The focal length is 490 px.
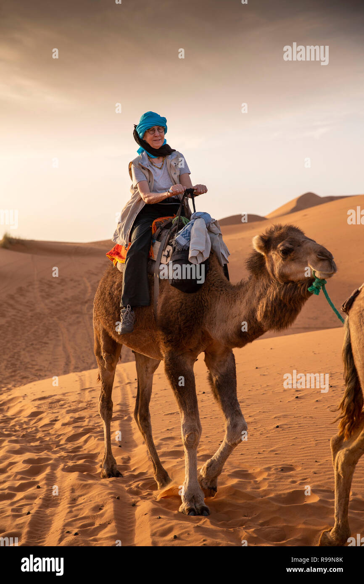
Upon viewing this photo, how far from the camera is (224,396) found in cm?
511

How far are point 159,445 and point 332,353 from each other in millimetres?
5687

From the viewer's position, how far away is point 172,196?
5.75 metres

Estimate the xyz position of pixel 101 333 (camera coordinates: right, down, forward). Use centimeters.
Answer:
(-109, 56, 668)

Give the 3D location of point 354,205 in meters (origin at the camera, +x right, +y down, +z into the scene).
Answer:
(13.82, -6.95, 39.38)

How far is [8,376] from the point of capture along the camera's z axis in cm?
1598

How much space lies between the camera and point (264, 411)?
332 inches

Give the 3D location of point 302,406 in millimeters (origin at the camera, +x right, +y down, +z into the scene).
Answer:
(2052, 1959, 8375)

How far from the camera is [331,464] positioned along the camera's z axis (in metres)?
6.14

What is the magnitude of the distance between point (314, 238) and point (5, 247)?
69.1ft

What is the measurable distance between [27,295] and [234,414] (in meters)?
21.2

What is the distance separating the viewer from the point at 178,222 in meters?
5.21

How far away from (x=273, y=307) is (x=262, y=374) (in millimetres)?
7052

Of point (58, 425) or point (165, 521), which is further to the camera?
point (58, 425)

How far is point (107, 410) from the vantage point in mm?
6746

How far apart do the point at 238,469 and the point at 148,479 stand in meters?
1.15

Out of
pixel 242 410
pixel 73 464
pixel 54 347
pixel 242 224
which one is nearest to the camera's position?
pixel 73 464

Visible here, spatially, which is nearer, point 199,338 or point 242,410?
point 199,338

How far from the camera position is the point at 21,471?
21.2ft

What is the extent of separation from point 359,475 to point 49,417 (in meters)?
6.42

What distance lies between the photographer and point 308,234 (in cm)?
3259

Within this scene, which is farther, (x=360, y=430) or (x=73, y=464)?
(x=73, y=464)

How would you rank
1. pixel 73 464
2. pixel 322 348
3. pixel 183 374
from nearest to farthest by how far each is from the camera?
1. pixel 183 374
2. pixel 73 464
3. pixel 322 348
